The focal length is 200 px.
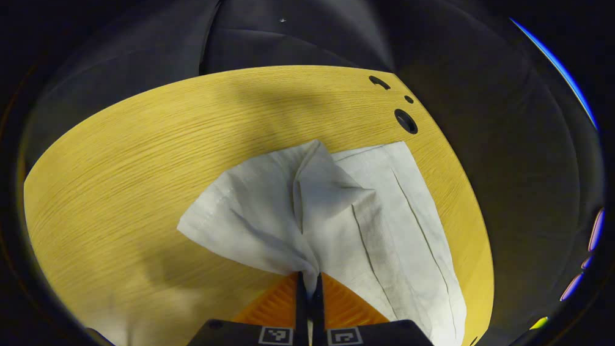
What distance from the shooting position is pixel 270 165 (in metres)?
0.150

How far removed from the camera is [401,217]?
180 millimetres

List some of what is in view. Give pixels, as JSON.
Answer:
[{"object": "wooden table", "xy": [122, 181]}]

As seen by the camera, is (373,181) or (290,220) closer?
(290,220)

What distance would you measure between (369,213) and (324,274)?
0.071 meters

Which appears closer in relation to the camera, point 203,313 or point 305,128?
point 203,313

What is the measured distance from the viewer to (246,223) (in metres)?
0.127

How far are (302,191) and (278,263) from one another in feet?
0.210

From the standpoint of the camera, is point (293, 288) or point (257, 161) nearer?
point (293, 288)

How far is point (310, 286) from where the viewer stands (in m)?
0.114

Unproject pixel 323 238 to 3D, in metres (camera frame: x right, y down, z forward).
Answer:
(0.012, 0.056, 0.140)

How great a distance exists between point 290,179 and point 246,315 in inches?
4.39

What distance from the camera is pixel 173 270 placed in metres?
0.096

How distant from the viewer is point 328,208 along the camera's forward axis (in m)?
0.149

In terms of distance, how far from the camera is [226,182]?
13.2cm

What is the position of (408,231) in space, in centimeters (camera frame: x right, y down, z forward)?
(10.5, 6.7, 17.5)

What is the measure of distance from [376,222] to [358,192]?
3.4 centimetres

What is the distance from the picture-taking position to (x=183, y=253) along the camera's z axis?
10.5cm
